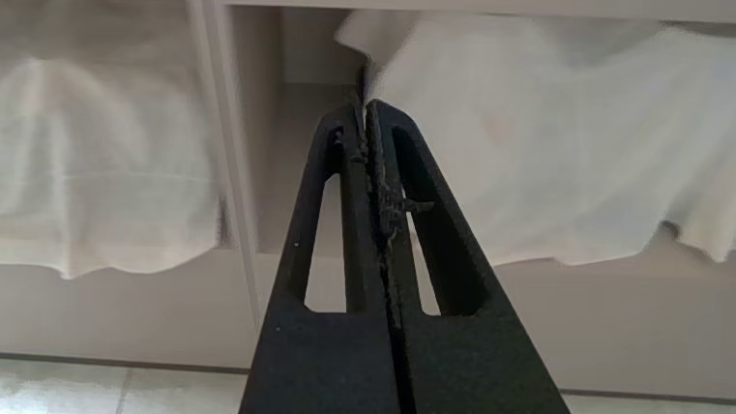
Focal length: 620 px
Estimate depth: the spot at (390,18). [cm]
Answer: 71 centimeters
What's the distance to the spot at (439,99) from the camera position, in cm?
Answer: 73 centimeters
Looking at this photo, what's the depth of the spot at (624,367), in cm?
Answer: 107 centimeters
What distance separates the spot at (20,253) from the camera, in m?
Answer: 0.81 meters
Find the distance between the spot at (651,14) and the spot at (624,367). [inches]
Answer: 28 inches
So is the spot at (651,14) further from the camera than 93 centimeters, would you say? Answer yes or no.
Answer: no
